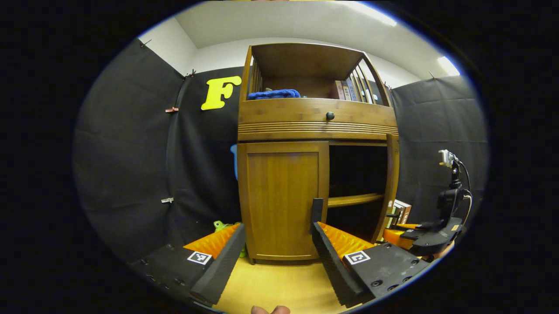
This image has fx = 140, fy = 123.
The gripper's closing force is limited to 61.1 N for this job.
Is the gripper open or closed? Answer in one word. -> Open
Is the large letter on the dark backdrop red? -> No, it's yellow.
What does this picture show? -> A wide-angle view past a gripper's two jaws shows a wooden cabinet standing in front of black curtains, with a yellow letter F hanging on the left.
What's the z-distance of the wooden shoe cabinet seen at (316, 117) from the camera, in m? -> 0.388 m
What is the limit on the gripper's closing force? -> The closing force is limited to 61.1 N.
